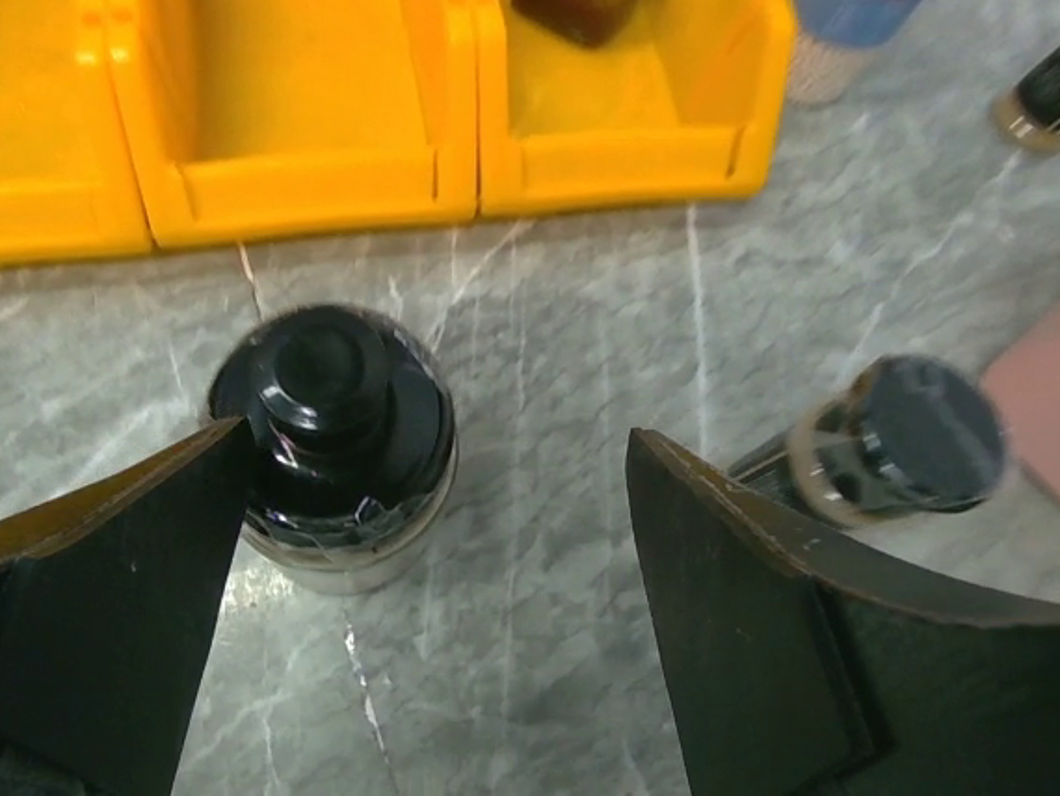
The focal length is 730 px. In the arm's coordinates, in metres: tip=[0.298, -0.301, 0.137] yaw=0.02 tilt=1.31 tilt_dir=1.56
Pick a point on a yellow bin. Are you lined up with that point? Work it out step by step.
Yellow bin: pixel (294, 41)
Going straight down, the gripper lands at: (433, 458)
Offset right in the image ≈ -0.065 m
Offset up in the image ≈ 0.223 m
Image right, in the arm's axes = (cos(yaw), sin(yaw)) = (cos(0.02), sin(0.02)) = (1.000, 0.020)
Image up, in the arm's axes = (-sin(yaw), cos(yaw)) = (-0.020, 1.000)
Move = offset right × image right + offset up × image up = -0.065 × (1.000, 0.020) + 0.223 × (-0.020, 1.000) = (-0.069, 0.222) m
Target = tip + move = (0.298, -0.301) + (-0.069, 0.222) = (0.229, -0.079) m
Length of the move = √((-0.069)² + 0.222²) = 0.232 m
Lined up (within 0.02 m)? 0.232 ≥ 0.02, so no
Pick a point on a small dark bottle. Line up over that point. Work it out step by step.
Small dark bottle: pixel (910, 441)
Going straight down, the gripper lands at: (433, 458)
Offset right in the image ≈ 0.117 m
Offset up in the image ≈ 0.010 m
Image right, in the arm's axes = (cos(yaw), sin(yaw)) = (cos(0.02), sin(0.02)) = (1.000, 0.020)
Image up, in the arm's axes = (-sin(yaw), cos(yaw)) = (-0.020, 1.000)
Move = offset right × image right + offset up × image up = 0.117 × (1.000, 0.020) + 0.010 × (-0.020, 1.000) = (0.117, 0.012) m
Target = tip + move = (0.298, -0.301) + (0.117, 0.012) = (0.415, -0.289) m
Length of the move = √(0.117² + 0.012²) = 0.118 m
Lined up before the move (within 0.02 m)? 0.118 ≥ 0.02, so no
